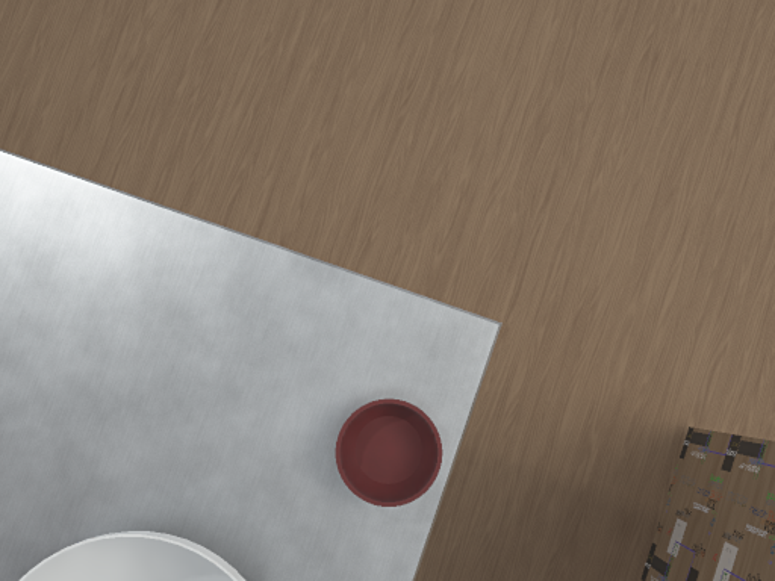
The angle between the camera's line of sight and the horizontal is 85 deg.
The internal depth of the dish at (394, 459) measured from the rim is 0.9 in.
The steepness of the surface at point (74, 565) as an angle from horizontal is 57 deg.
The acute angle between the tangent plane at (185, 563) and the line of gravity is 48 deg.
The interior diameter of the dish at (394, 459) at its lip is 2.6 in.
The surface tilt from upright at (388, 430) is 90 deg.
